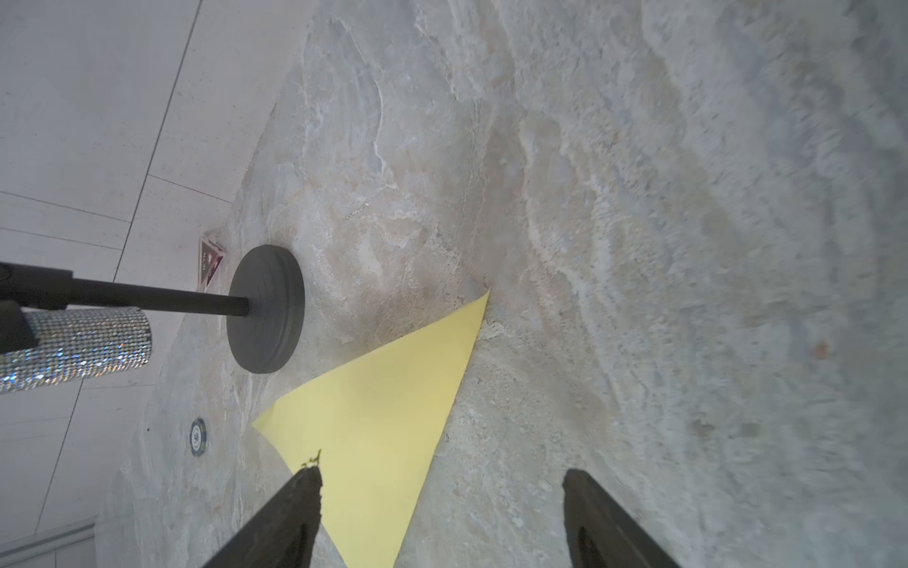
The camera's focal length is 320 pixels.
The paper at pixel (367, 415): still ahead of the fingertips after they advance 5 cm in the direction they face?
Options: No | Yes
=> Yes
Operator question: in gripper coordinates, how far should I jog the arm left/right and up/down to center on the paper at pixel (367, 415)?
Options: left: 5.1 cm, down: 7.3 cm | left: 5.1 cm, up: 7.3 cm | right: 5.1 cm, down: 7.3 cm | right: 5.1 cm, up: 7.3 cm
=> left: 5.1 cm, down: 7.3 cm
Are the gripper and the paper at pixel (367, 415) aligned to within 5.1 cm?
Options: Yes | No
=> No
